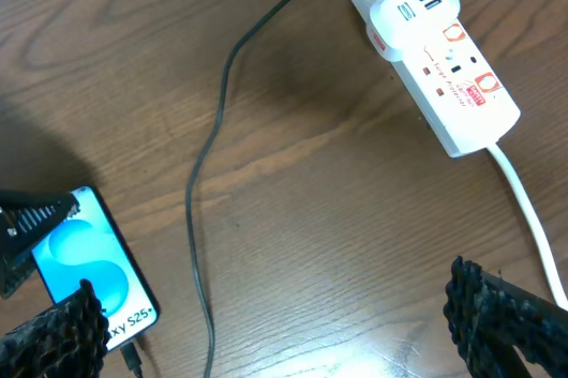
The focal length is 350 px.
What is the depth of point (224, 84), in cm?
35.8
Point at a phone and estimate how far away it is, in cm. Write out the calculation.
Pixel: (81, 253)
Endpoints: (50, 292), (129, 251)
Size in pixels = sqrt((129 - 50)**2 + (292 - 251)**2) = 89 px
Physical size ~ 8.3 cm
Distance = focal length * physical size / size in pixels = 350 * 8.3 / 89 = 32.6 cm
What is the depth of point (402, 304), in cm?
31.0
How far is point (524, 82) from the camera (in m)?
0.319
